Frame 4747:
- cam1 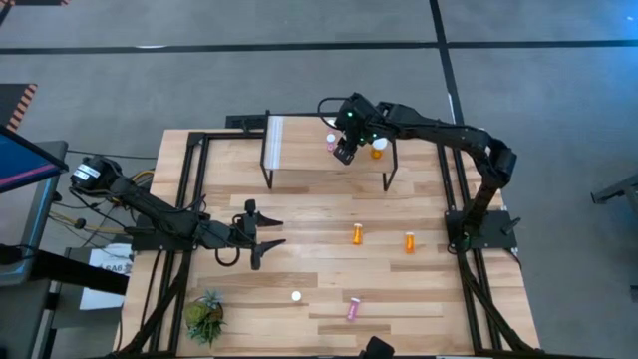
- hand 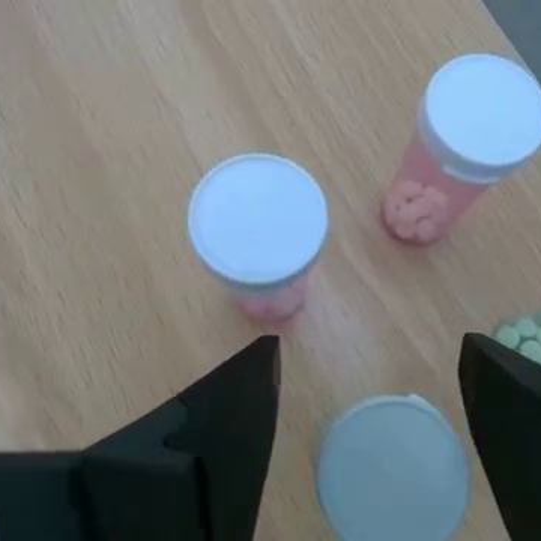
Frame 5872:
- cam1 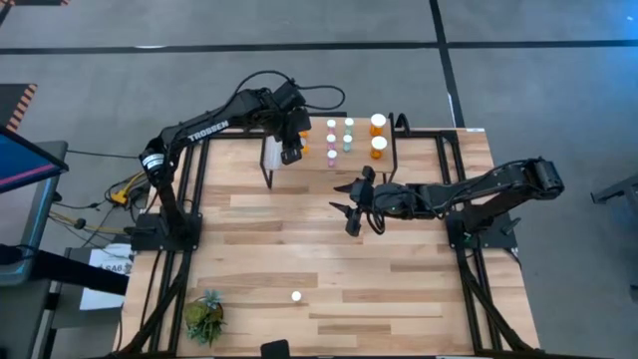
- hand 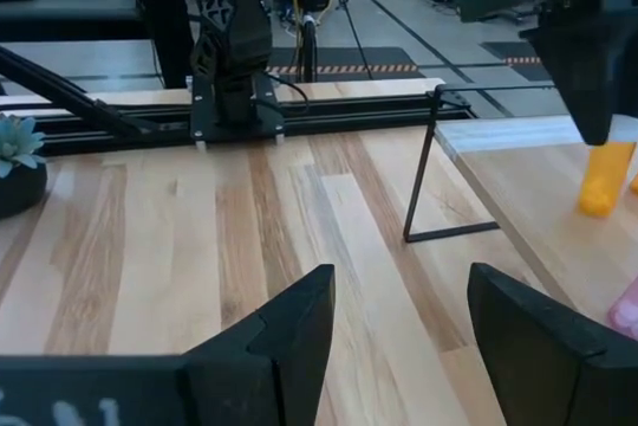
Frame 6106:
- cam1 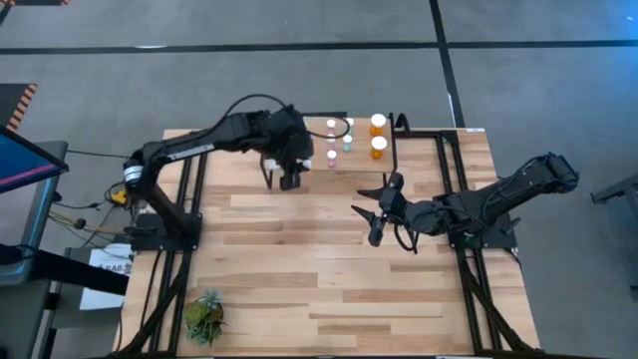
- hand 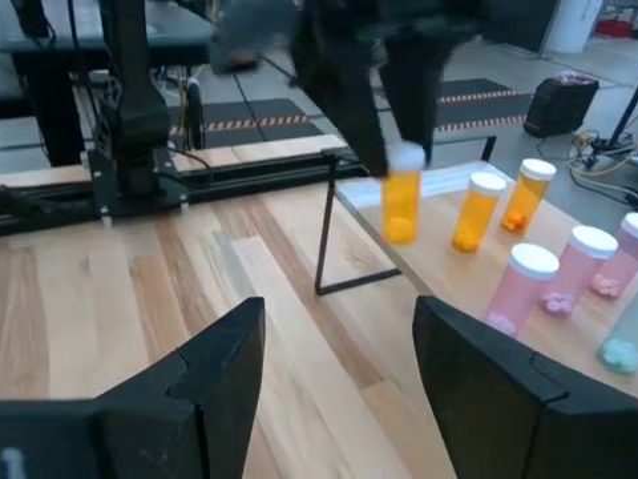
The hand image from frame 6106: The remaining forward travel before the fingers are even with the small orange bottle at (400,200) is 163 mm.
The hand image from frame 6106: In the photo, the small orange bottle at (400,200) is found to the right of the gripper.
